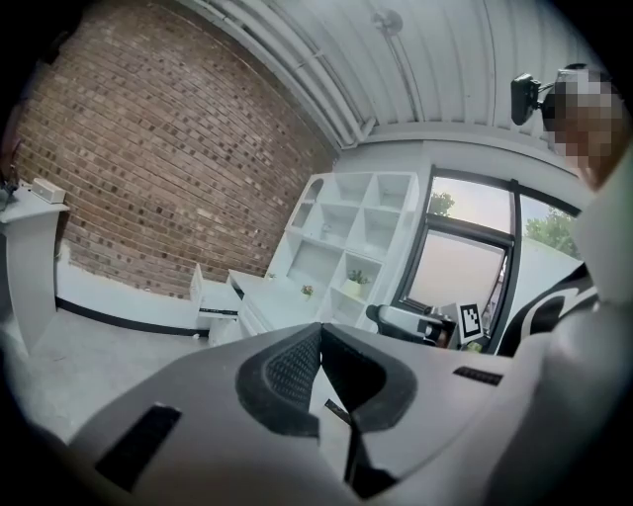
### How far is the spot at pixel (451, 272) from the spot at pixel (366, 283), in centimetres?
89.7 cm

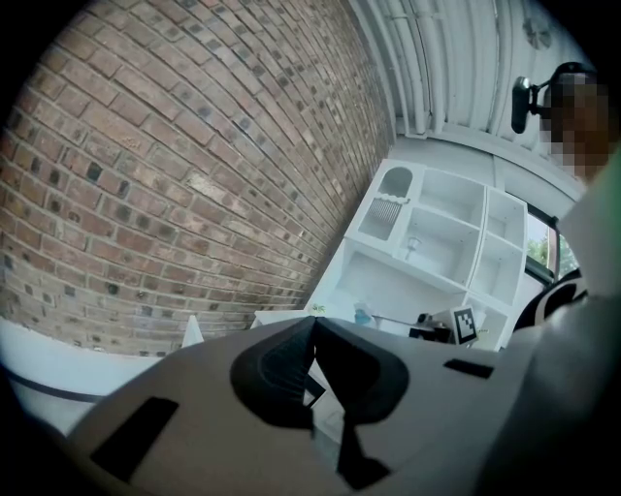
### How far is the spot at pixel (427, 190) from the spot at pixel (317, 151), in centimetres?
84.4 cm

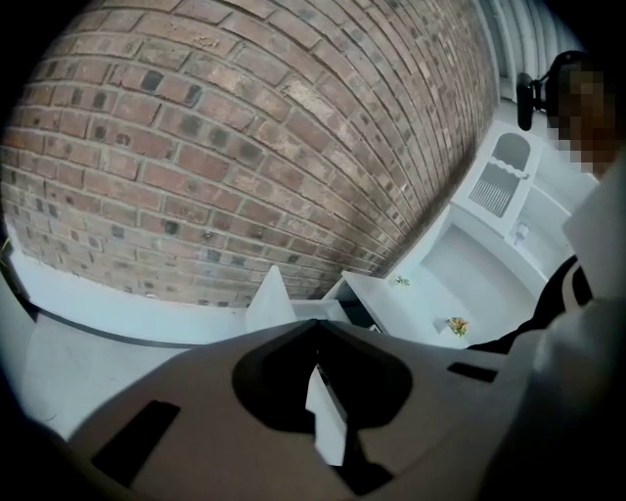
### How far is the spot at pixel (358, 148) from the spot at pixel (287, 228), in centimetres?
31.5 cm

